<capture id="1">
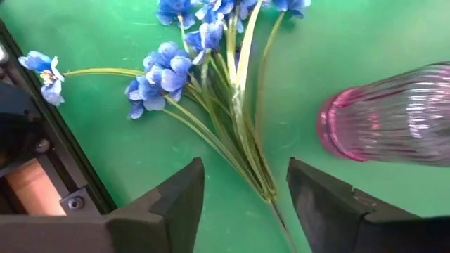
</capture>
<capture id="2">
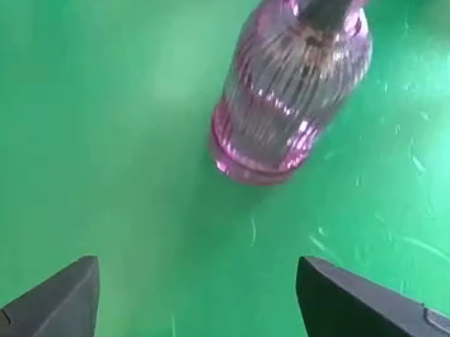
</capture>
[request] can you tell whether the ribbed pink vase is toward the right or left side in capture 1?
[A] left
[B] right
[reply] [B]
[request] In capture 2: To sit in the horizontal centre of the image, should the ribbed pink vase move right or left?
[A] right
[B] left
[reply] [B]
